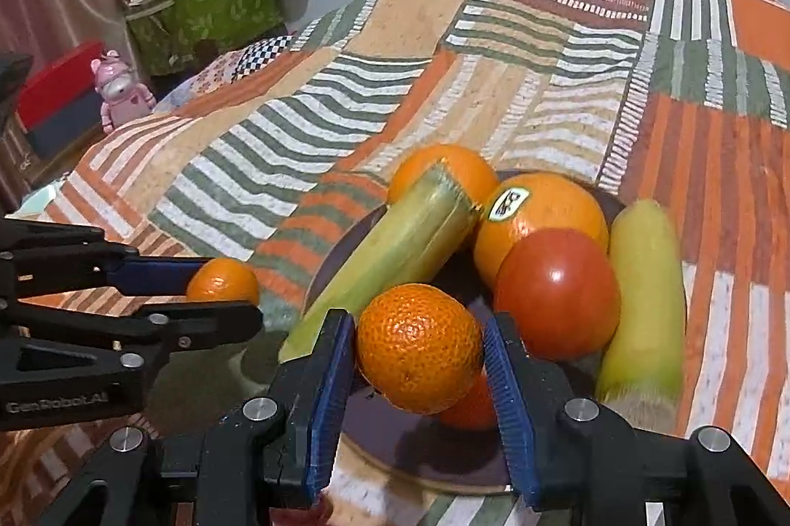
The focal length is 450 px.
Is the small orange at pixel [418, 343] at a smaller or larger distance from the camera than the dark round plate at pixel [410, 445]? Say closer or farther.
Answer: closer
Is a finger opening of 0.022 meters too small for the small orange at pixel [418, 343]?
Answer: yes
Considering only the image's vertical axis, to reach the small orange at pixel [418, 343], which way does the dark round plate at pixel [410, 445] need to move?
Answer: up
